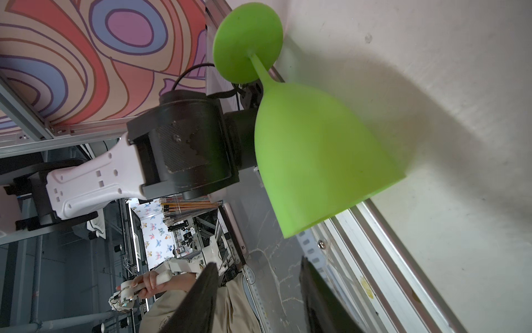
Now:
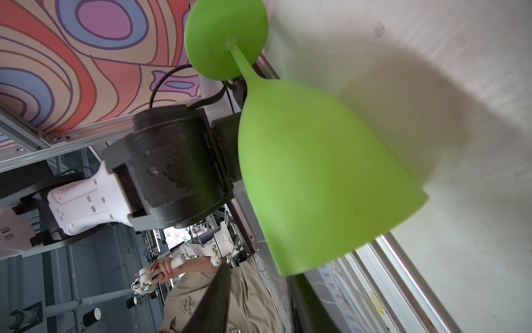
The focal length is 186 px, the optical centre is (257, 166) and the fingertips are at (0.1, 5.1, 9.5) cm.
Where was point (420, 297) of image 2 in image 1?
[403, 268]
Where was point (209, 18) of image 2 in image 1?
[239, 28]
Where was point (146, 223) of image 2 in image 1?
[161, 190]
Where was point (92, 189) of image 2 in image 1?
[104, 164]
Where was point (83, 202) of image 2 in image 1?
[90, 178]
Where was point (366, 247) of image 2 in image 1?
[354, 225]
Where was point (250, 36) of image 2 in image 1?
[266, 49]
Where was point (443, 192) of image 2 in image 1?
[419, 174]
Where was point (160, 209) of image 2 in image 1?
[177, 174]
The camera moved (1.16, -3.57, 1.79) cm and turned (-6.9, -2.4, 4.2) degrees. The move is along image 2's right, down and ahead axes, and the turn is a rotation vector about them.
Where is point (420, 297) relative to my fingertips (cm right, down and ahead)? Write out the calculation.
Match in image 1: (403, 268)
Lens distortion: small
Corrected for the turn = (403, 268) rotated by (6.9, 2.4, -4.2) degrees = (414, 233)
Shift in y = 233 - 297 = -64 px
Pixels from centre = 233 - 166 = 67 px
Depth = (focal length * move down - pixels from centre * move ahead) / shift = (186 * (-3.57) - 67 * 1.79) / (-64) = (-664.02 - 119.93) / (-64) = -783.95 / (-64) = 12.2 cm
Right of the camera ~ 10.7 cm
Down from the camera ~ 8.1 cm
From the fingertips = (right, down, depth) - fingertips = (10.7, 8.1, 12.2) - (0.1, 5.1, 9.5) = (10.6, 3.0, 2.7) cm
Between the fingers? no
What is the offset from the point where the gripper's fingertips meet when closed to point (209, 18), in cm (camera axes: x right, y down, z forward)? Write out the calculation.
Match in image 1: (239, 28)
Lens distortion: small, but non-square pixels can throw off triangulation
Depth by eye ~ 12.4 cm
Right of the camera ~ -3.2 cm
Down from the camera ~ -9.2 cm
From the fingertips = (right, down, depth) - fingertips = (-3.2, -9.2, 12.4) - (0.1, 5.1, 9.5) = (-3.3, -14.3, 2.9) cm
Between the fingers? no
